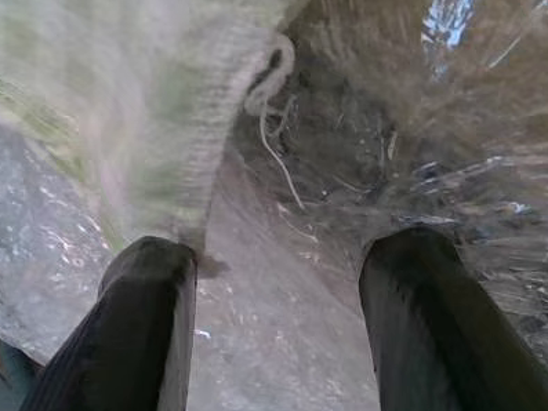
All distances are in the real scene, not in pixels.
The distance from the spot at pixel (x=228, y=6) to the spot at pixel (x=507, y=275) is 6 centimeters.
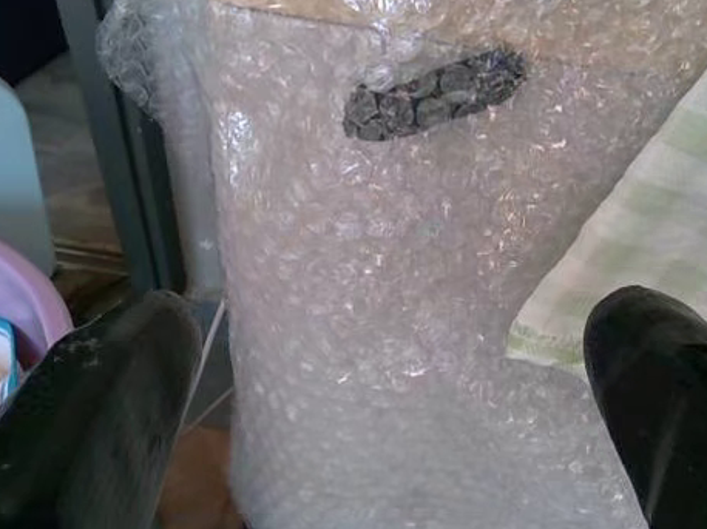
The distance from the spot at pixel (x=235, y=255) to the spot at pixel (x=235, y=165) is 4 centimeters.
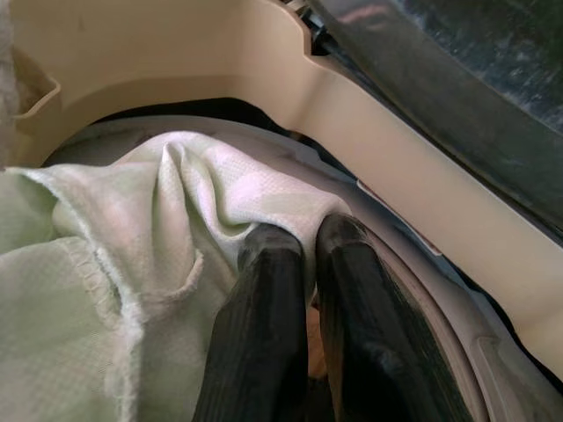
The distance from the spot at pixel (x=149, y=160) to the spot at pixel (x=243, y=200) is 3 centimeters.
